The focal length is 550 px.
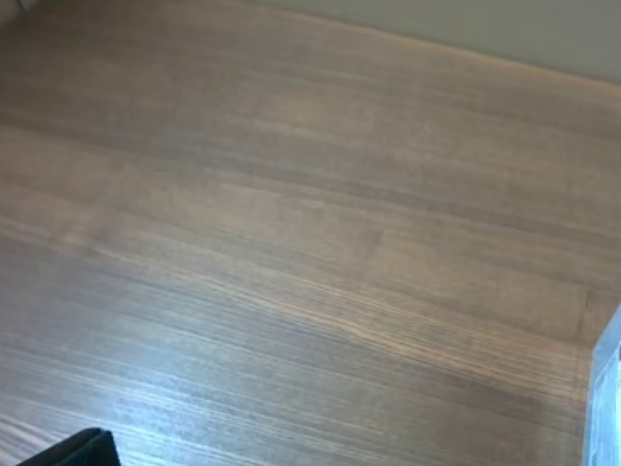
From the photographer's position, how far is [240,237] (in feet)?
1.440

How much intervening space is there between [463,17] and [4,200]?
46.9cm

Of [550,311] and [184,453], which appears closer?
[184,453]

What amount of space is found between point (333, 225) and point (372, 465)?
191 millimetres

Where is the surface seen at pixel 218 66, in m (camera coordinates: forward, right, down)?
(0.590, -0.092, -0.170)

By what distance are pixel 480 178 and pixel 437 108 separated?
0.329 ft

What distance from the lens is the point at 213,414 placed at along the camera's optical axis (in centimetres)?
34.7

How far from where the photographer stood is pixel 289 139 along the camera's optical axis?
0.512 metres

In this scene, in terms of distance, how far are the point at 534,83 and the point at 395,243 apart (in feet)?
0.880

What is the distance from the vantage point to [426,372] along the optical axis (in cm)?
35.6

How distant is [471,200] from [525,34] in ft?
0.766

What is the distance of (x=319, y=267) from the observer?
41.7cm

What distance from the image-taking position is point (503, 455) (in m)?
0.318

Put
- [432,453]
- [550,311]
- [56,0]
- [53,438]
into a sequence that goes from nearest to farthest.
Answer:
1. [432,453]
2. [53,438]
3. [550,311]
4. [56,0]

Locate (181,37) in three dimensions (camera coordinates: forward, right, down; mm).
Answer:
(626, -136, -210)

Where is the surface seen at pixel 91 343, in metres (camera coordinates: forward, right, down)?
(0.385, -0.145, 0.075)

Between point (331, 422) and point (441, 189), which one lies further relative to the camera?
point (441, 189)

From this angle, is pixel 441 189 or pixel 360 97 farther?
pixel 360 97

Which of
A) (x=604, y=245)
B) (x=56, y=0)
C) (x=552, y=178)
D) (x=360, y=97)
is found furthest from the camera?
(x=56, y=0)

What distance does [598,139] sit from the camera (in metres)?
0.498

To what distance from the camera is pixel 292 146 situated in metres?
0.506

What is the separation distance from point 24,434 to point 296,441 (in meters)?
0.163

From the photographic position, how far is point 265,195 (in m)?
0.468
